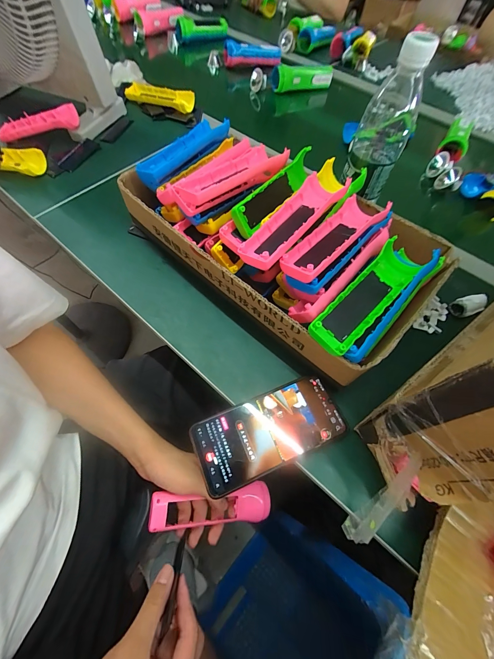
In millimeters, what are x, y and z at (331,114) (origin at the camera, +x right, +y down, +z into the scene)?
(250, -638, 804)

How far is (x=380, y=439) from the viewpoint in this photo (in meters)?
0.261

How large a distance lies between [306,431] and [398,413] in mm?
107

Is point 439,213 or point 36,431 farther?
point 439,213

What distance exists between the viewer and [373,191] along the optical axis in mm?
387

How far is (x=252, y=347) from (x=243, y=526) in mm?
809

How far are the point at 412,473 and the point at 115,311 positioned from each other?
1292 millimetres

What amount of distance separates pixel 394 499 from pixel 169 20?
1.381 metres

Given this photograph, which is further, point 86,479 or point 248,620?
point 248,620

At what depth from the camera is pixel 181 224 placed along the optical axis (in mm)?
368

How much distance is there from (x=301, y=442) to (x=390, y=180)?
61.6cm

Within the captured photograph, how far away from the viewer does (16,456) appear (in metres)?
0.248

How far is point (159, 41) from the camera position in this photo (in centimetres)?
86.3

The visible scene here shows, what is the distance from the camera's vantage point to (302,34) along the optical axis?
84.4 cm

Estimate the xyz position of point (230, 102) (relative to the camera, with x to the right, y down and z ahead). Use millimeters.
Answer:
(-53, -715, 853)

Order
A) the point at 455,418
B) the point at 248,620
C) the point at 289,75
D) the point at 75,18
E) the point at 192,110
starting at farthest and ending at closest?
the point at 248,620 → the point at 289,75 → the point at 192,110 → the point at 75,18 → the point at 455,418

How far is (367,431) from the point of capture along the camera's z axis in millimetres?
298

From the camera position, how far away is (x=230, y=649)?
73.8 centimetres

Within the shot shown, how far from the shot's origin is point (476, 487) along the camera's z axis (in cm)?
18.2

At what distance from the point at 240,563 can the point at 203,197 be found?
104.2cm

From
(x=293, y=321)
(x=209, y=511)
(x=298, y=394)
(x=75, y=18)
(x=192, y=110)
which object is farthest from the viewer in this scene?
(x=192, y=110)

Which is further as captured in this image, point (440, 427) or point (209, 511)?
point (209, 511)

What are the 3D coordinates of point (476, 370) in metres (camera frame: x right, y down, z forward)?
(0.123, 0.022, 0.145)
